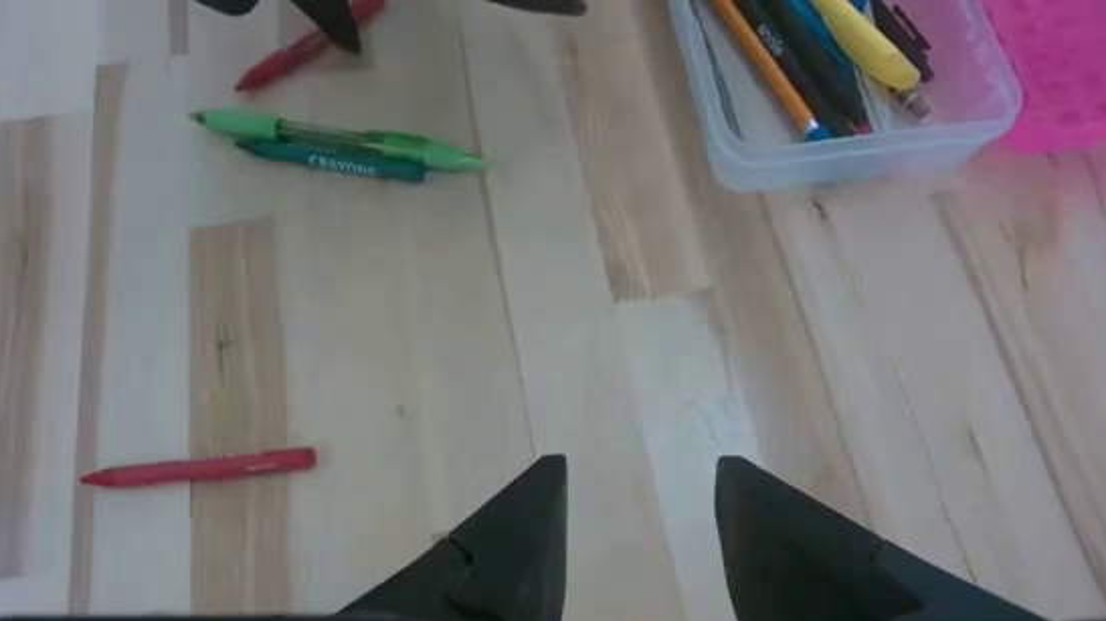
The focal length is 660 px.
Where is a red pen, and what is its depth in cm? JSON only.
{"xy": [280, 462], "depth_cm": 25.3}
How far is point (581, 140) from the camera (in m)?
0.31
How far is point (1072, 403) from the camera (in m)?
0.27
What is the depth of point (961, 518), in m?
0.25
